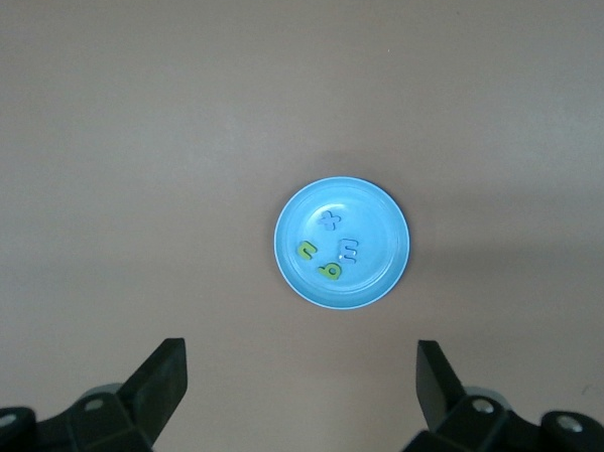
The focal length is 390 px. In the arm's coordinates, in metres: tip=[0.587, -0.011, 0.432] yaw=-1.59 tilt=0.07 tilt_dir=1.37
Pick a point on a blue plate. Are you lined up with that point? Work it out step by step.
Blue plate: pixel (341, 245)
Spot straight below the gripper: (337, 233)
Offset right in the picture ≈ 0.004 m
Offset up in the picture ≈ -0.018 m
Picture right, in the arm's axes = (cos(yaw), sin(yaw)) = (cos(-1.59), sin(-1.59)) = (-0.019, -1.000)
Picture up, in the arm's axes = (-sin(yaw), cos(yaw)) = (1.000, -0.019)
Move = offset right × picture right + offset up × picture up = 0.004 × (-0.019, -1.000) + (-0.018) × (1.000, -0.019) = (-0.018, -0.004) m
New position = tip + move = (0.587, -0.011) + (-0.018, -0.004) = (0.569, -0.015) m
Length of the move = √((-0.018)² + (-0.004)²) = 0.018 m
Lined up (within 0.02 m)? 0.018 < 0.02, so yes
